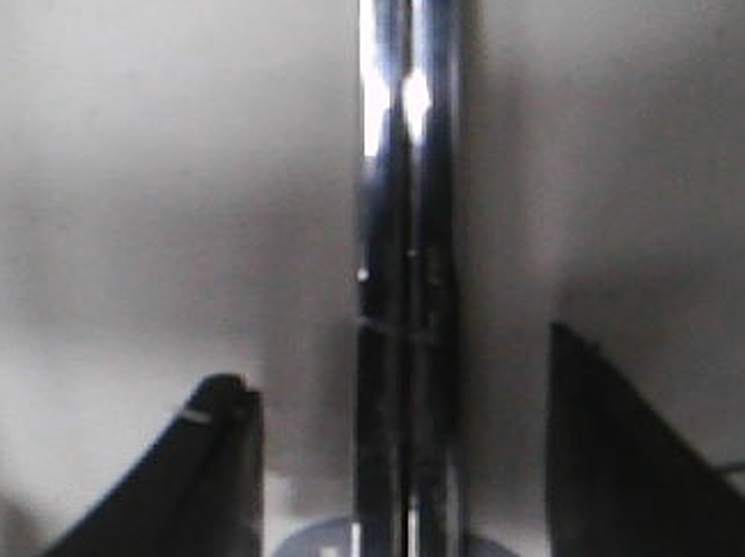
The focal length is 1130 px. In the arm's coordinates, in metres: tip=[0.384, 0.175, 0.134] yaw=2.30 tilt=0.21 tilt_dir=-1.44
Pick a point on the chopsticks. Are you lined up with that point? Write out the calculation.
Chopsticks: pixel (413, 150)
Going straight down, the gripper lands at: (433, 408)
Gap right in the image: about -0.002 m
Gap up in the image: about 0.029 m
Image right, in the arm's axes = (cos(yaw), sin(yaw)) = (cos(2.30), sin(2.30)) = (-0.666, 0.746)
Image up, in the arm's axes = (-sin(yaw), cos(yaw)) = (-0.746, -0.666)
Move = gap right * image right + gap up * image up = -0.002 * (-0.666, 0.746) + 0.029 * (-0.746, -0.666) = (-0.020, -0.021) m
Target = tip + move = (0.384, 0.175) + (-0.020, -0.021) = (0.364, 0.154) m
Distance to move = sqrt((-0.020)^2 + (-0.021)^2) = 0.029 m
Lined up (within 0.02 m)? 0.029 >= 0.02, so no
